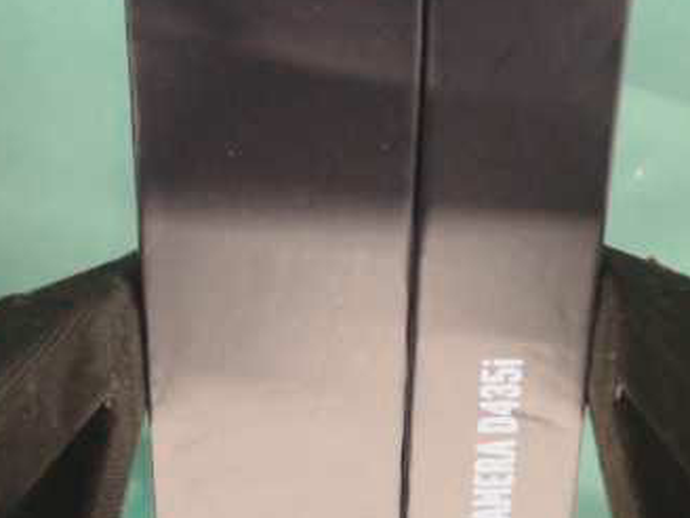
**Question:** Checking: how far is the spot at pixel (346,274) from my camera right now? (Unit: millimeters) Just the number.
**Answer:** 135

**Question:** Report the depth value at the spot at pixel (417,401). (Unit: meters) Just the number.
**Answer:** 0.145

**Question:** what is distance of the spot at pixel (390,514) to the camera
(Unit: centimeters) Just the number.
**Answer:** 15.3

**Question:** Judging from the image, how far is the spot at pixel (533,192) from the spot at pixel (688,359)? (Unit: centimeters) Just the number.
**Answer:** 2.4

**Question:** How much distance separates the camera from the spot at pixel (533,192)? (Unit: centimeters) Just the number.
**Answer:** 13.1

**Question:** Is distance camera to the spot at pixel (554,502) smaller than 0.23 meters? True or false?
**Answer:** true

